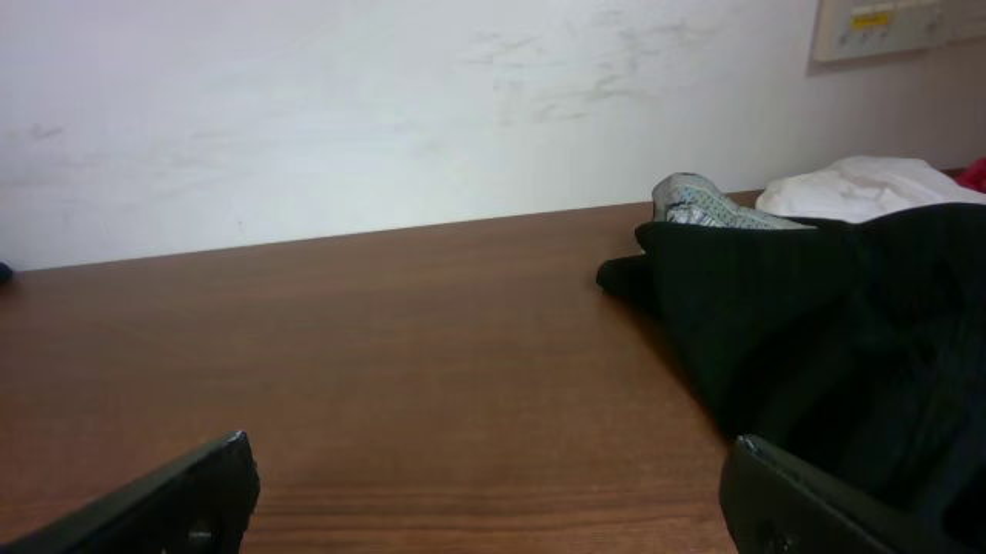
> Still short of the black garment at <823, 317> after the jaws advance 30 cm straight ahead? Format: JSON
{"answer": false}
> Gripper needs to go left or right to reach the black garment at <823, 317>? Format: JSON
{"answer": "right"}
